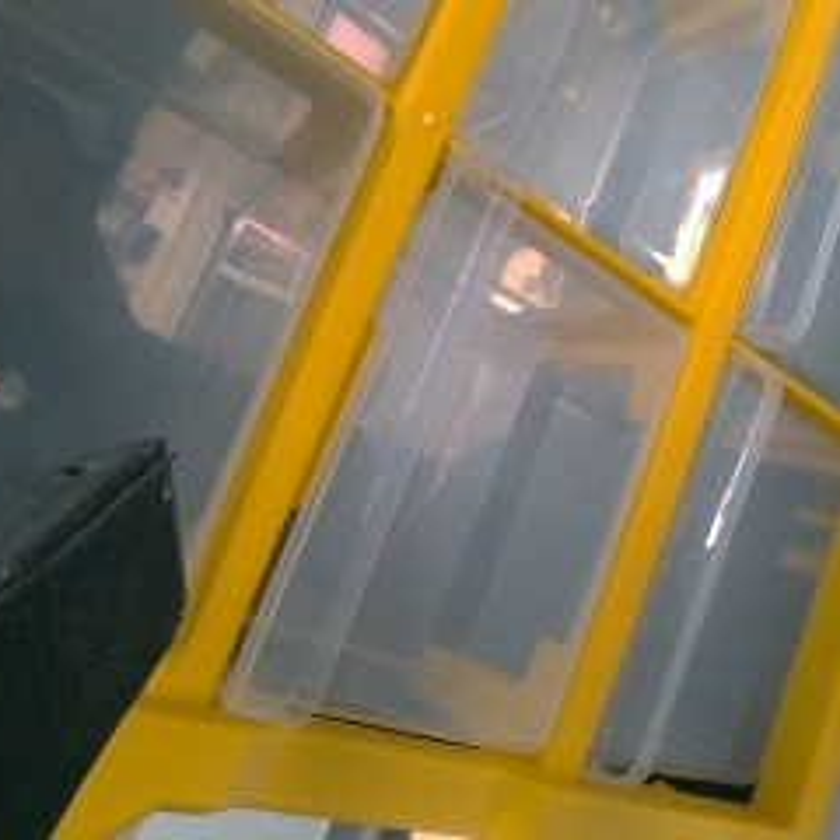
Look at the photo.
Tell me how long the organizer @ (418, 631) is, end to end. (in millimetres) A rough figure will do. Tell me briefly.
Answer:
Somewhere around 114 mm.
